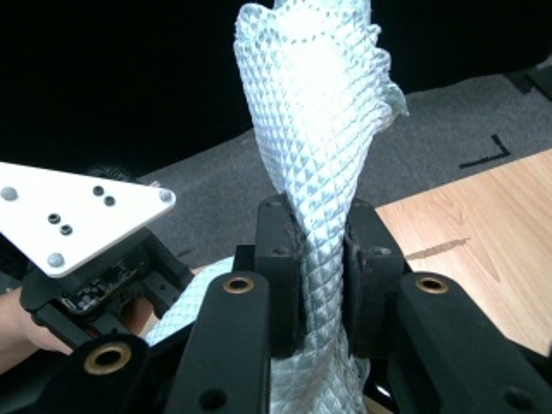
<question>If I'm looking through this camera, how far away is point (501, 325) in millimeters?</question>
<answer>347</answer>
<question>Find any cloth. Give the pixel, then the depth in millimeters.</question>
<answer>(314, 95), 85 millimetres</answer>
